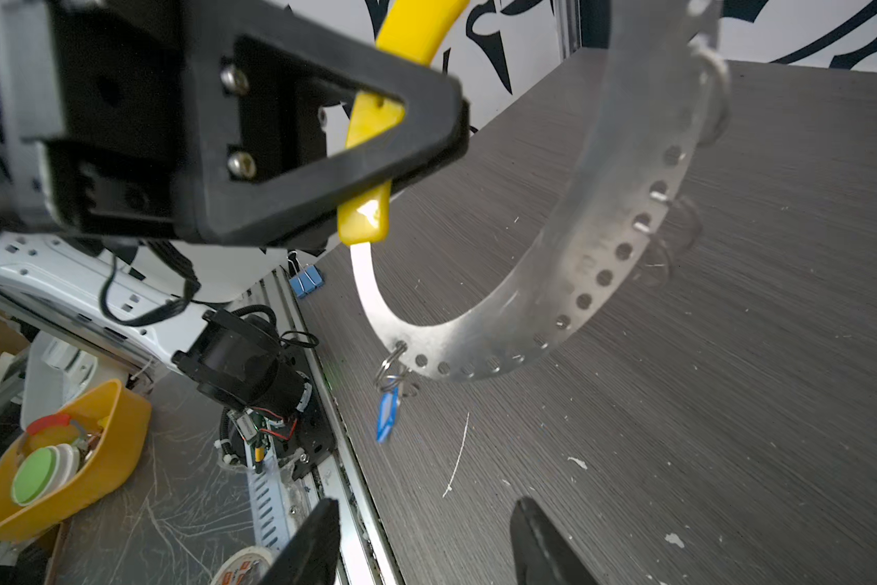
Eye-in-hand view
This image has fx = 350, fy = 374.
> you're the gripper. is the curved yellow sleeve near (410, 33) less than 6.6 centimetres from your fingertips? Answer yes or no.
No.
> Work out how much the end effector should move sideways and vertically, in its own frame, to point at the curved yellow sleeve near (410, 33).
0.3 centimetres left, 11.0 centimetres up.
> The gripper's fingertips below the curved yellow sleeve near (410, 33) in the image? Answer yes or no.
Yes.
